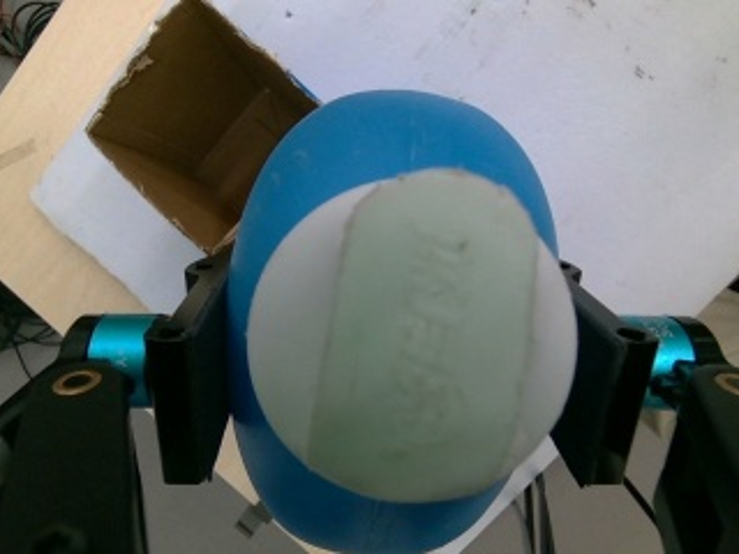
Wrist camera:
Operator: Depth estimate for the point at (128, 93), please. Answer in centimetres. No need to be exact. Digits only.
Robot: 27
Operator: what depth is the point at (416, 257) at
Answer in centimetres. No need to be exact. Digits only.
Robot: 6
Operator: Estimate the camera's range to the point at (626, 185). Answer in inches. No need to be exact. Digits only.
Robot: 16
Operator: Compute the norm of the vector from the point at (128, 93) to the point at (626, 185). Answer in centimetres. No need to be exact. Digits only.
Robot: 37
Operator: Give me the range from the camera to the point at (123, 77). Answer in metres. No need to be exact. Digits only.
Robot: 0.26
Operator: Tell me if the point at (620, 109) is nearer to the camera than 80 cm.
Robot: Yes.
